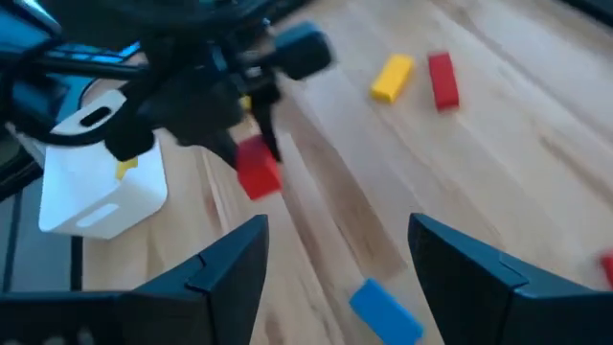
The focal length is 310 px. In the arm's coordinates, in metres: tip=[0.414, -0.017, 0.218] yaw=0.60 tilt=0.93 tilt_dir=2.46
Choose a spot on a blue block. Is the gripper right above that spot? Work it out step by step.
Blue block: pixel (390, 320)
Where the gripper would land: (407, 304)
Offset right in the picture: about -0.014 m
Offset up in the picture: about -0.016 m
Picture right, in the arm's axes = (cos(yaw), sin(yaw)) = (cos(0.60), sin(0.60)) = (0.825, 0.565)
Picture up, in the arm's axes = (-sin(yaw), cos(yaw)) = (-0.565, 0.825)
Move = offset right * picture right + offset up * picture up = -0.014 * (0.825, 0.565) + (-0.016) * (-0.565, 0.825) = (-0.003, -0.021) m
New position = tip + move = (0.414, -0.017) + (-0.003, -0.021) = (0.411, -0.038) m
Length of the move = sqrt((-0.003)^2 + (-0.021)^2) = 0.021 m
Lined up (within 0.02 m)? 0.021 >= 0.02, so no
